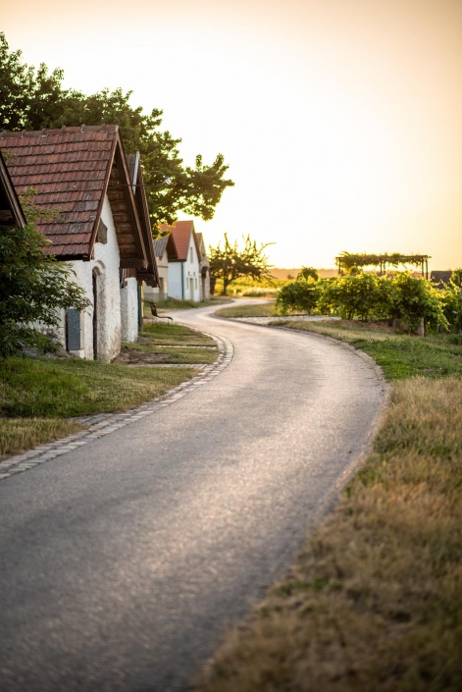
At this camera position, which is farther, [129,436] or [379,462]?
[129,436]

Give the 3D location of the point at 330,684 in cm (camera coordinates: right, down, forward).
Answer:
(42, 144, 317)

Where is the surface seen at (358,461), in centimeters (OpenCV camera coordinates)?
(126, 114, 734)

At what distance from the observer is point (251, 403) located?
469 inches

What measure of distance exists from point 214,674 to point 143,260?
19.5 m

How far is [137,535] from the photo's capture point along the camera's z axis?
532 cm

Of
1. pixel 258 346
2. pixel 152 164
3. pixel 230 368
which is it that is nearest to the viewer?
pixel 230 368

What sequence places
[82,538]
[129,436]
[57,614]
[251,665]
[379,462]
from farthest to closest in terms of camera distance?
[129,436]
[379,462]
[82,538]
[57,614]
[251,665]

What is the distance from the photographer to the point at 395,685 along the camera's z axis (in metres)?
3.16

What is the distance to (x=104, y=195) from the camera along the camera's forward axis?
17.5m

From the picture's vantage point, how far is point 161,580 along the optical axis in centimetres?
446

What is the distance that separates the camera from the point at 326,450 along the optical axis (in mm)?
8125

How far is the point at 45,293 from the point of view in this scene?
41.6ft

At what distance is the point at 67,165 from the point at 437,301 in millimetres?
18151

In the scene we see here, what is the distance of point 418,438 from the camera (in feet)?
25.9

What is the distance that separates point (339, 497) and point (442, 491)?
2.70 ft

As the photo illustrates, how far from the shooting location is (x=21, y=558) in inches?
194

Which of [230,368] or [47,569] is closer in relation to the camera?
[47,569]

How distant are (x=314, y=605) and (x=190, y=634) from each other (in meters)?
0.65

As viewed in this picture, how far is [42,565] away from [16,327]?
25.0 feet

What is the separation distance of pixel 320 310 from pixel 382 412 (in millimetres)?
27114

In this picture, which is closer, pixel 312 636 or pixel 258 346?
pixel 312 636

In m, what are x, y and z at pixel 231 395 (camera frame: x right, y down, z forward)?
(0.00, 0.86, 13.06)
